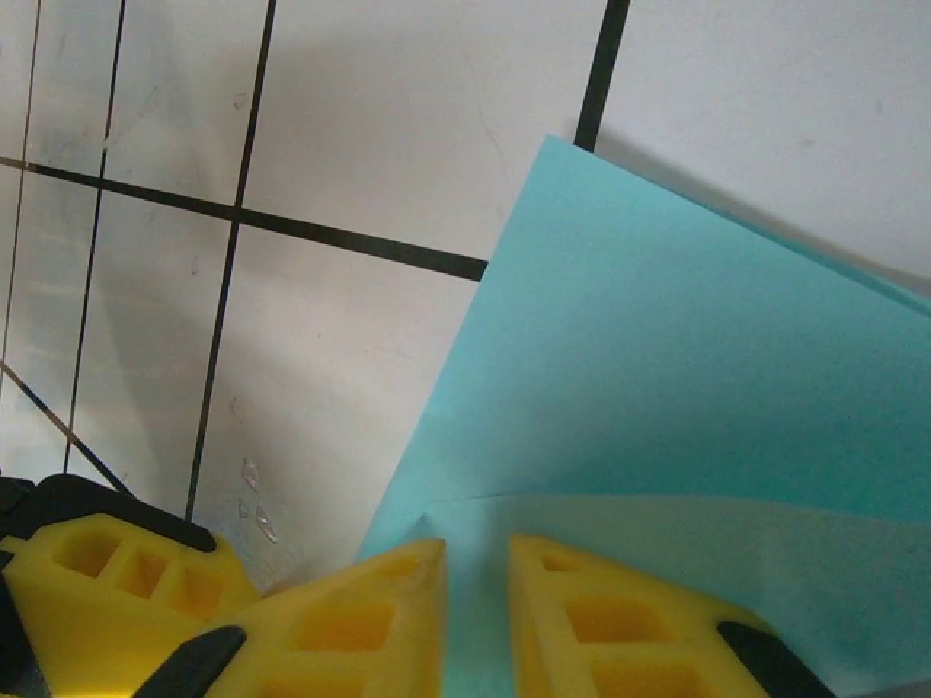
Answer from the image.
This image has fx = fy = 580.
- distance from camera to the paper at (838, 580)? (Unit: inches) No need to be exact.
- 3 in from the camera.
- does the gripper need to shift left to line up with the paper at (838, 580)
- no
